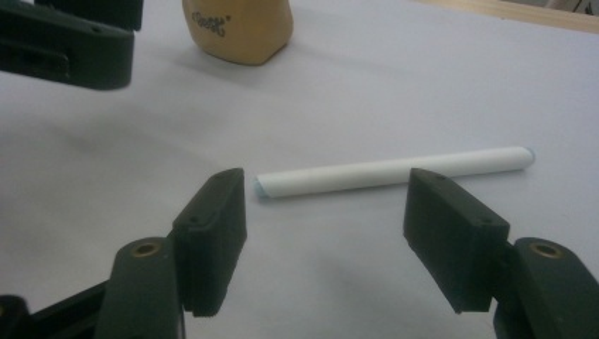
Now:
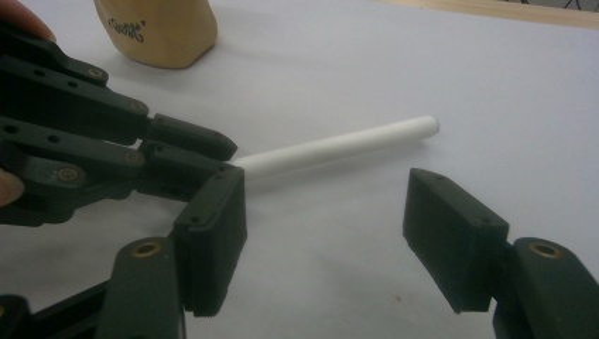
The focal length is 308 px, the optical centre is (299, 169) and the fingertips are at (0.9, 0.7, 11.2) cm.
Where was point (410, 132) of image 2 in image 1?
[496, 162]
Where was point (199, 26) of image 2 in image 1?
[277, 24]
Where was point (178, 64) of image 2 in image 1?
[253, 60]
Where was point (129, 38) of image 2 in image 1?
[210, 32]
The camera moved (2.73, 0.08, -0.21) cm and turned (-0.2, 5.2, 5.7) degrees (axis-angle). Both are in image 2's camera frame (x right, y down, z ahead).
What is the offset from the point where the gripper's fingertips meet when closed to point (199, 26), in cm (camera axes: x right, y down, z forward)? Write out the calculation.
In image 1: (277, 24)
Lens distortion: small
With the camera's turn undone = (277, 24) rotated by (0.2, -5.2, -5.7) degrees = (234, 25)
Shift in x = 234 - 199 = 35 px
Pixels from centre = 234 - 299 = -65 px
Depth = (focal length * move right - pixels from centre * move ahead) / shift = (308 * 2.73 - (-65) * (-0.21)) / 35 = (840.84 - 13.65) / 35 = 827.19 / 35 = 23.6 cm
Right of the camera = (x - centre x) * depth / focal length = (199 - 299) * 23.6 / 308 = -7.7 cm
Down from the camera = (y - centre y) * depth / focal length = (26 - 169) * 23.6 / 308 = -11.0 cm
Offset = (right, down, depth) - fingertips = (-7.7, -11.0, 23.6) - (0.9, 0.7, 11.2) = (-8.6, -11.7, 12.4) cm
If I closed now, would that point be between the fingertips? no
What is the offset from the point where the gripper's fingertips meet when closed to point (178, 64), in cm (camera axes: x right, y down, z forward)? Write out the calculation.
In image 1: (253, 60)
Lens distortion: small
With the camera's turn undone = (253, 60) rotated by (0.2, -5.2, -5.7) degrees = (213, 63)
Shift in x = 213 - 178 = 35 px
Pixels from centre = 213 - 299 = -86 px
Depth = (focal length * move right - pixels from centre * move ahead) / shift = (308 * 2.73 - (-86) * (-0.21)) / 35 = (840.84 - 18.06) / 35 = 822.78 / 35 = 23.5 cm
Right of the camera = (x - centre x) * depth / focal length = (178 - 299) * 23.5 / 308 = -9.2 cm
Down from the camera = (y - centre y) * depth / focal length = (64 - 169) * 23.5 / 308 = -8.0 cm
Offset = (right, down, depth) - fingertips = (-9.2, -8.0, 23.5) - (0.9, 0.7, 11.2) = (-10.1, -8.7, 12.3) cm
If I closed now, would that point be between the fingertips? no
